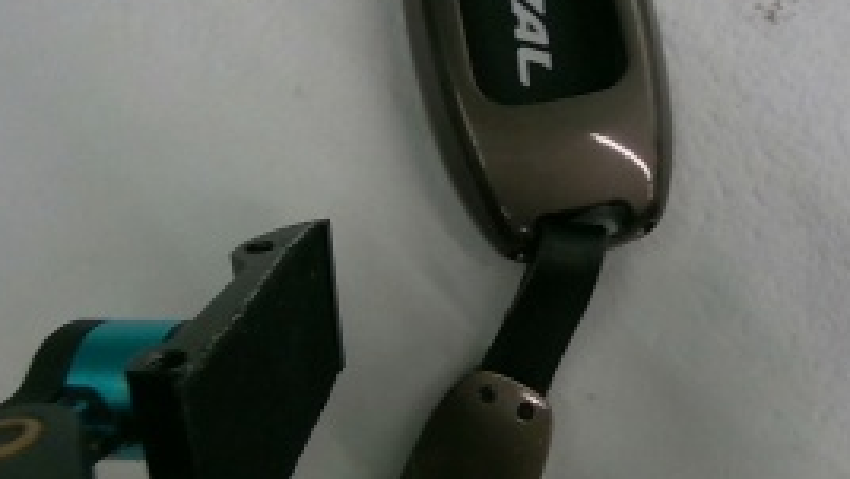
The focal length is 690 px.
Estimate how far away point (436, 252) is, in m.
0.121
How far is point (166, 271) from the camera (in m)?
0.117
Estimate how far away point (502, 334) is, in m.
0.113
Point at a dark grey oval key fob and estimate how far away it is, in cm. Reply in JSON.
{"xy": [528, 11], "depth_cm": 11.6}
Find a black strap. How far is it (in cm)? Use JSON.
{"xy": [556, 287], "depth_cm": 10.9}
